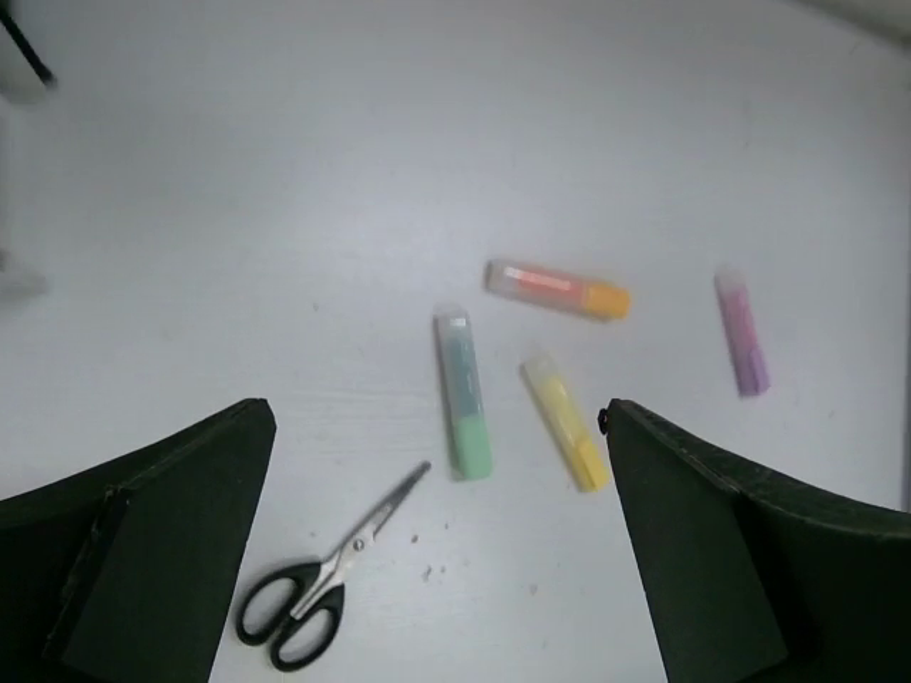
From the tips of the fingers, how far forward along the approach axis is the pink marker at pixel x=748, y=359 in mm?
222 millimeters.
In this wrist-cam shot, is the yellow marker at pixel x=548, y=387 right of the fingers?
Yes.
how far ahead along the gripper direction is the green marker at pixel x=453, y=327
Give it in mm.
176 millimeters.
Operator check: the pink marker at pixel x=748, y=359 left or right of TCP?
Right.
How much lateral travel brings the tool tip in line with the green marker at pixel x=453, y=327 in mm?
Right: 2 millimeters.
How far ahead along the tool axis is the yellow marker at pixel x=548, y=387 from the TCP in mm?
160 millimeters.
